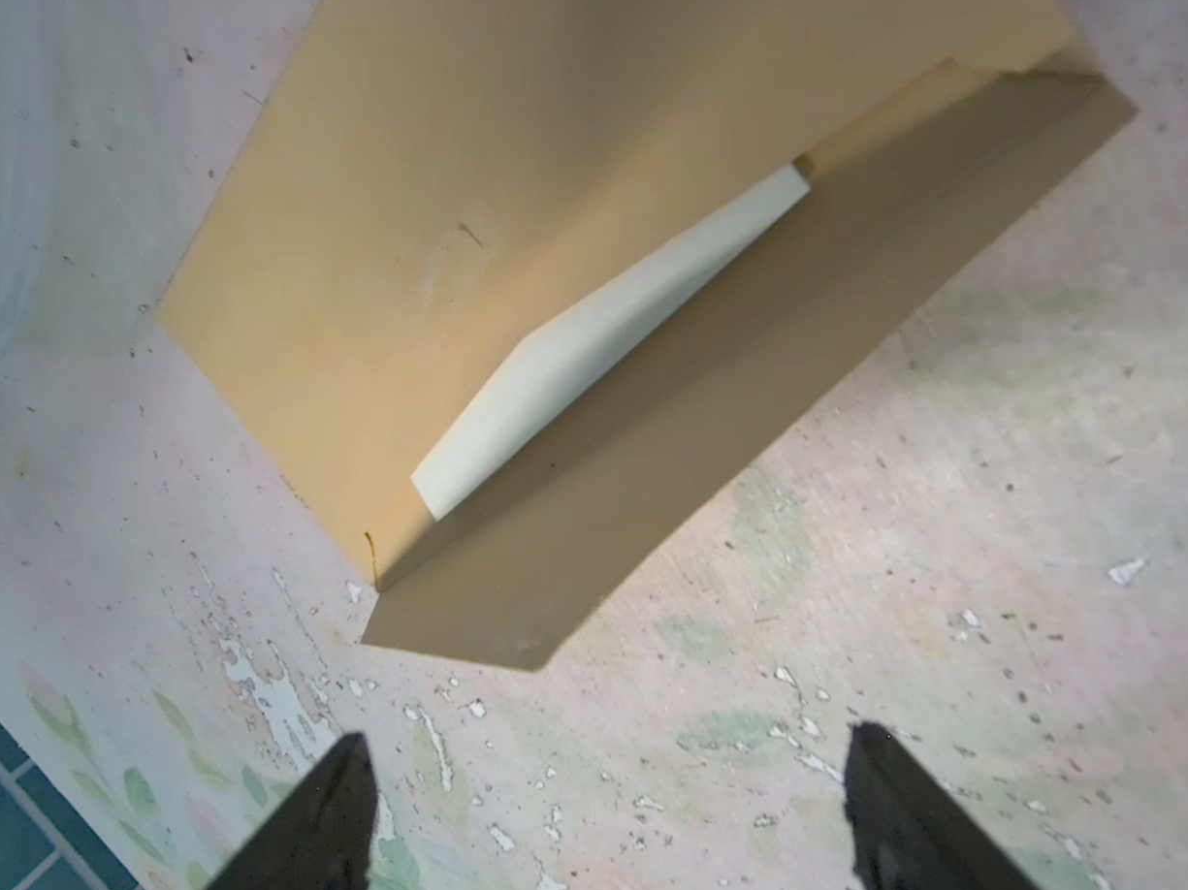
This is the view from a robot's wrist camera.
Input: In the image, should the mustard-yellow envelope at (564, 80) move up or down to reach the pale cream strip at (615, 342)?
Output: Down.
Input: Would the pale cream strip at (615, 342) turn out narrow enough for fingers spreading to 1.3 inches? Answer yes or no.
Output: Yes.
